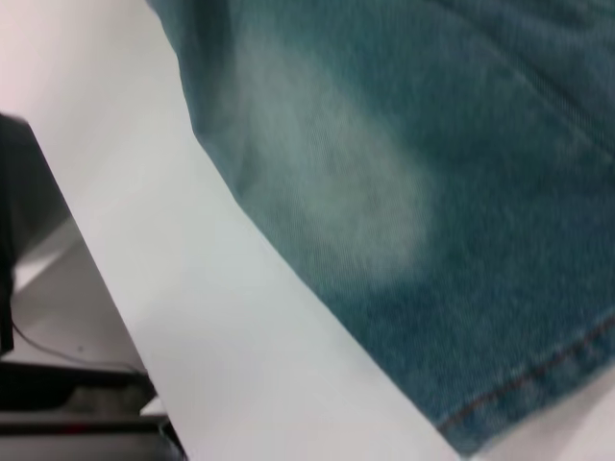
In camera coordinates, the point at <504, 124> has a depth of 25.3cm.
In camera coordinates, the point at <205, 404> has a depth of 31.7cm.
In camera coordinates, the point at <83, 155> has a depth of 43.1cm.
In camera coordinates, the point at <60, 214> has a depth of 73.0cm.
In camera coordinates, the point at <186, 398> has a depth of 32.4cm.
